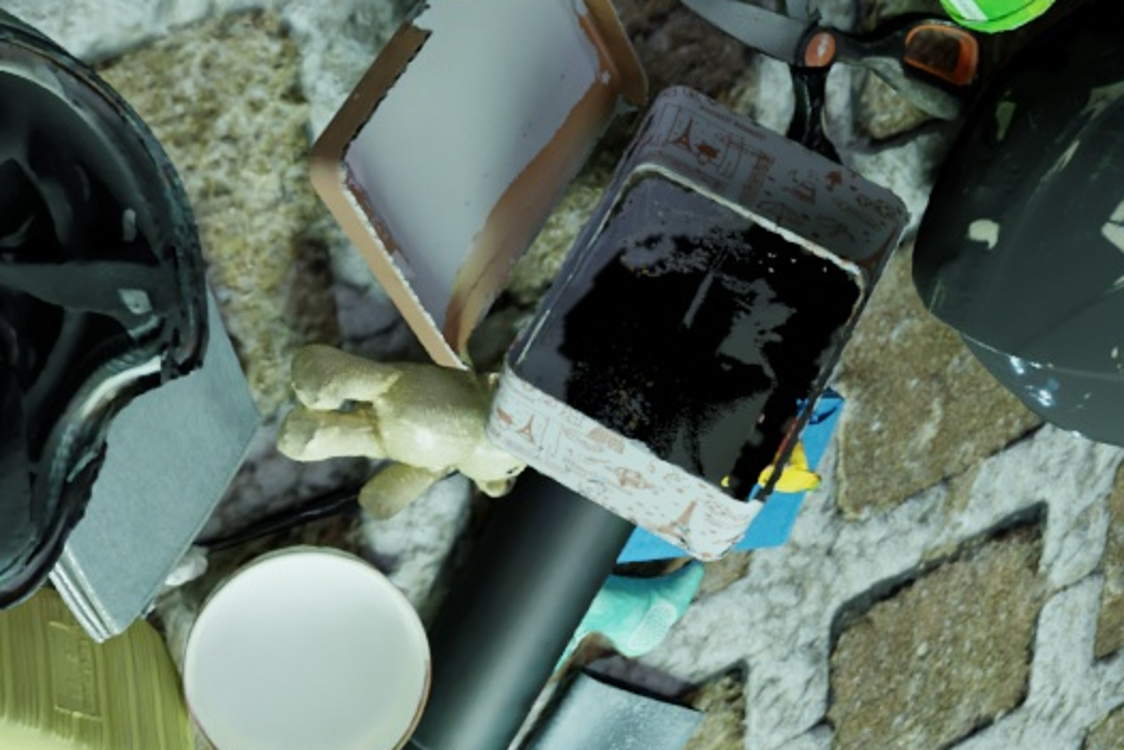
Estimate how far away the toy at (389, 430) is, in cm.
89.9
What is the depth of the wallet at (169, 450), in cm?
81.8
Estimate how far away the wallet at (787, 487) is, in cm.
105.9
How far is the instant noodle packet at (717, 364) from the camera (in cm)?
95.7
